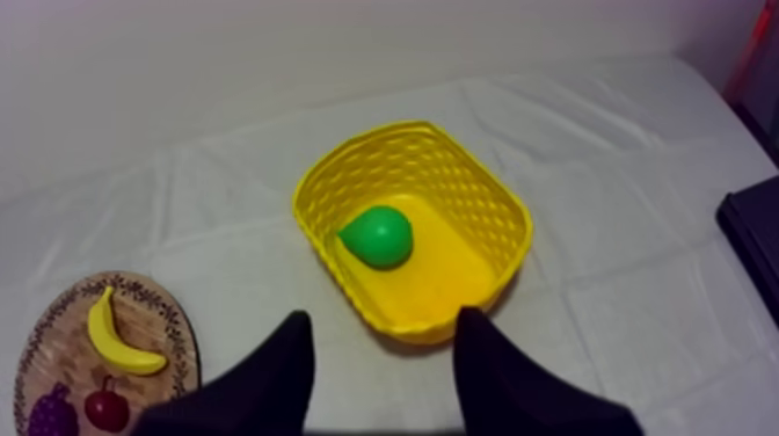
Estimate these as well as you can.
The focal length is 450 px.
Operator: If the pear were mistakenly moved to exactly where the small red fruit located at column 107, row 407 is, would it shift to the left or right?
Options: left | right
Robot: left
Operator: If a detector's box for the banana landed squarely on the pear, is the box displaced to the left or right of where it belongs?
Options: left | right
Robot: right
